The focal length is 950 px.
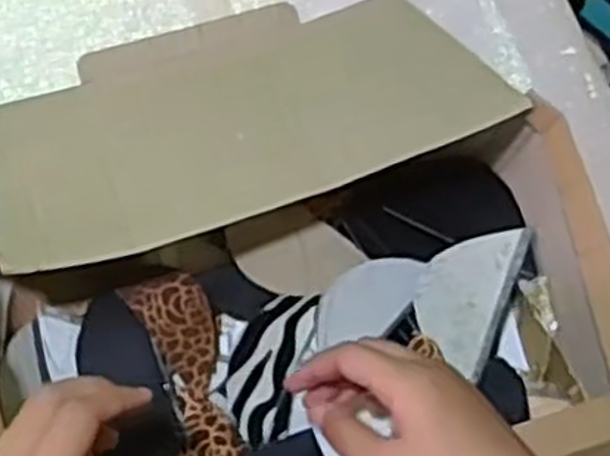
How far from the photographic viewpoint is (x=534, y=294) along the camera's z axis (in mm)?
588

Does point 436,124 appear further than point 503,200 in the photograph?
No

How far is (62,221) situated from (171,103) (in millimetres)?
125

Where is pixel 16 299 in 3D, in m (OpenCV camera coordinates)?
(-0.171, 0.043, 0.559)

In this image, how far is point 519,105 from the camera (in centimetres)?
55.8

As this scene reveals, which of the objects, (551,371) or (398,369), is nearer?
(398,369)

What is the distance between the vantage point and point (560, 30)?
2.245ft

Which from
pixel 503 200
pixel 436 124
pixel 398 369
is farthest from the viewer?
pixel 503 200

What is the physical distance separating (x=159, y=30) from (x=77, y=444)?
364 millimetres

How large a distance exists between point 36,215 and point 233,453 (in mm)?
178

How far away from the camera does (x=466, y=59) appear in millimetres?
602

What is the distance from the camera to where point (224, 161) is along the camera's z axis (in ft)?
1.857

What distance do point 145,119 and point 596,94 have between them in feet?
1.003

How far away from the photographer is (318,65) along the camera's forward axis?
62.9cm

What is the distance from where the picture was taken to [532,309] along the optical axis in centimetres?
58.9

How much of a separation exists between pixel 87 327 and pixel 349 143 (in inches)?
7.44

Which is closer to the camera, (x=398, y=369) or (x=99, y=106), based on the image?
(x=398, y=369)

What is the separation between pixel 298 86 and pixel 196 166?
0.316 ft

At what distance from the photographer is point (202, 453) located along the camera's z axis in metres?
0.550

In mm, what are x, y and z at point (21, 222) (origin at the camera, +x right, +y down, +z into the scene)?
(-163, -3, 537)

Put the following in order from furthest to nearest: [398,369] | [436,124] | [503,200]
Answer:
[503,200]
[436,124]
[398,369]

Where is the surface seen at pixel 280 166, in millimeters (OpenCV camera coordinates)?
(-14, -36, 552)

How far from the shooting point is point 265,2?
684mm
